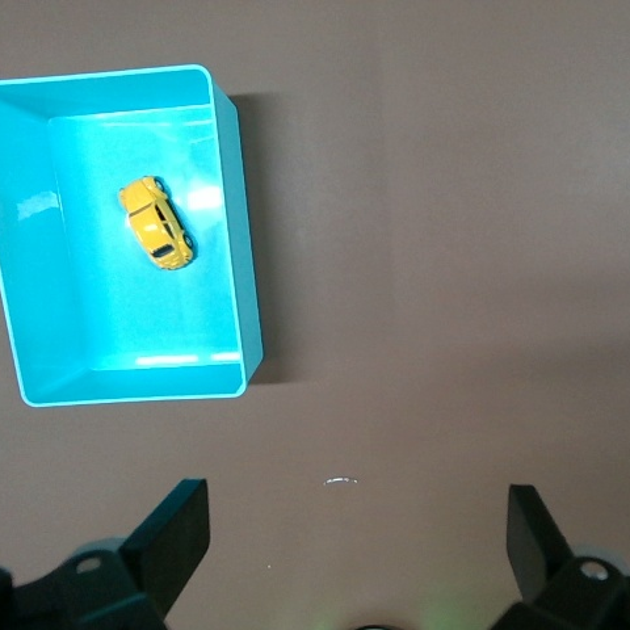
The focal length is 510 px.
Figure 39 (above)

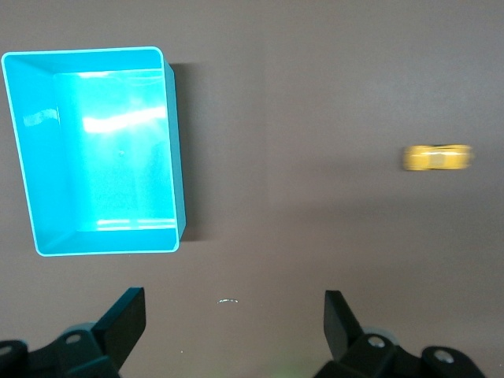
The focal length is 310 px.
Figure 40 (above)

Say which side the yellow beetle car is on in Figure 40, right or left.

right

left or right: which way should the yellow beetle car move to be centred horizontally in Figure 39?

right

